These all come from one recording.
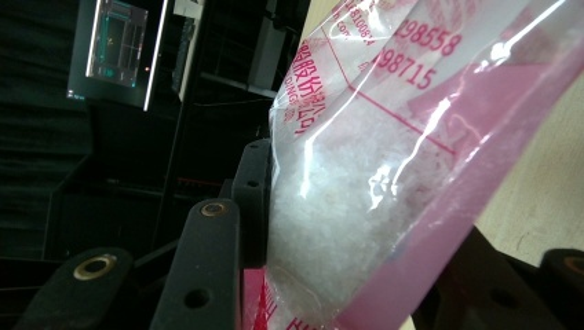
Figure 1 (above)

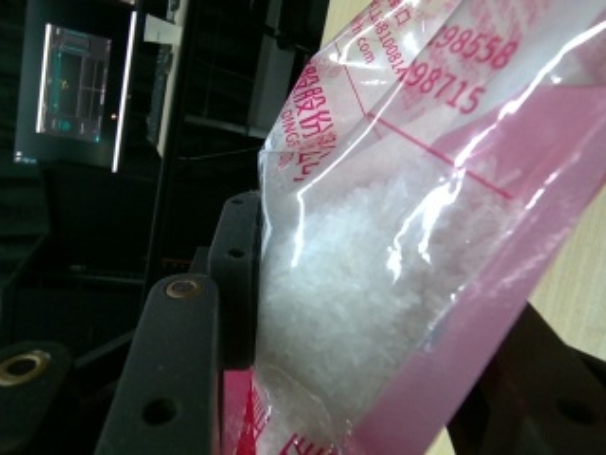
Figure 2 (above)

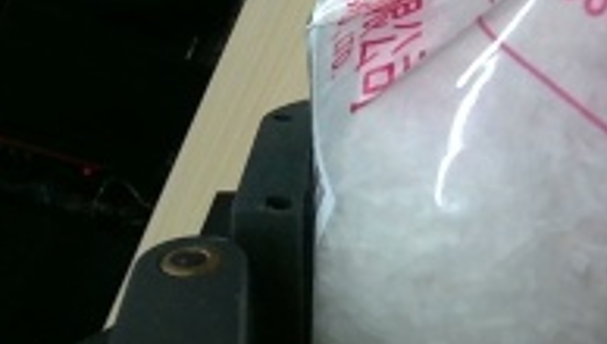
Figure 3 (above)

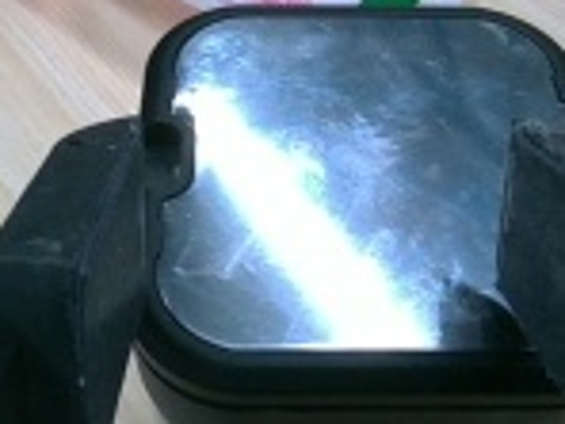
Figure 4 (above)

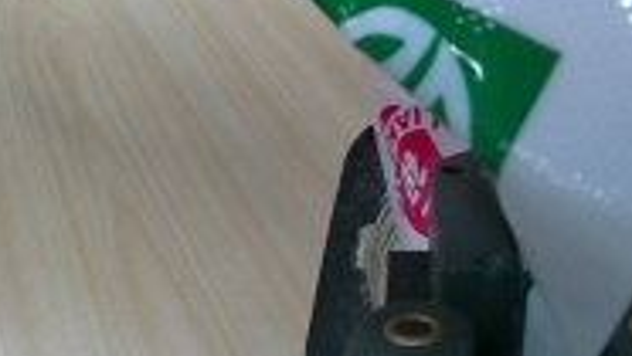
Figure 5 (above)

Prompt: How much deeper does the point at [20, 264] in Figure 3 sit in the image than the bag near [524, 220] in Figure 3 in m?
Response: 1.54

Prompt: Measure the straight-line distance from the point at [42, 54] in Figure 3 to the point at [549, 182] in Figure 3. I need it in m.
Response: 1.70

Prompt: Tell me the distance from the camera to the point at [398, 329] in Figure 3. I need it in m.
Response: 0.07

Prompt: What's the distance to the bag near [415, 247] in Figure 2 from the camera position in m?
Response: 0.07

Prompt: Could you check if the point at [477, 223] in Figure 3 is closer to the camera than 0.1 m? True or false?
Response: true

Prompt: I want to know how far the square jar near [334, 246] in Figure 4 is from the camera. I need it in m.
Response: 0.12

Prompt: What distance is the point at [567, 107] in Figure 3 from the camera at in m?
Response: 0.07

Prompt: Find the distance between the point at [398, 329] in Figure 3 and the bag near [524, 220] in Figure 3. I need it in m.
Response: 0.02

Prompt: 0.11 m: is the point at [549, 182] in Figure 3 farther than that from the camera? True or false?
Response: false

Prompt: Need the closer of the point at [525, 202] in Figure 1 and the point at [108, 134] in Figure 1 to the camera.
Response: point at [525, 202] in Figure 1

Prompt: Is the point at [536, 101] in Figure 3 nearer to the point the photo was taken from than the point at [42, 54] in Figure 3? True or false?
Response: true

